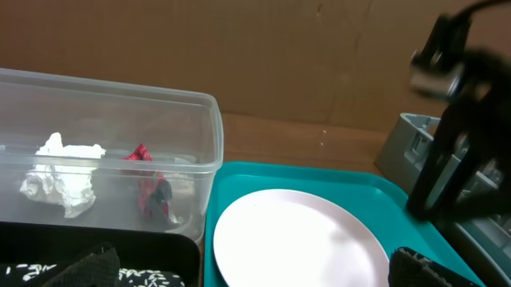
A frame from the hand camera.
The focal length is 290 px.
What translation of the gripper, in its own frame, lands the fingertips on the plate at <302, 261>? Right by 4.9 centimetres / down by 15.6 centimetres / forward by 14.9 centimetres.
How far is the white tissue from me, looking through this camera? Approx. 23.8 centimetres.
Find the left/right offset of the black tray at <14, 243> relative to the tips of the gripper. Left by 20.3 centimetres.
In which lateral direction, left or right, does the large teal serving tray at <360, 192> sit relative to the gripper? Right.
how far is the large teal serving tray at <360, 192> in front of gripper along the direction its pointing Approx. 30.4 centimetres.
Quick check: fingertips to the black tray at <14, 243>, along the approach axis, how far? Approx. 11.0 centimetres.
Which way is the white tissue from the gripper, left or right? Left.
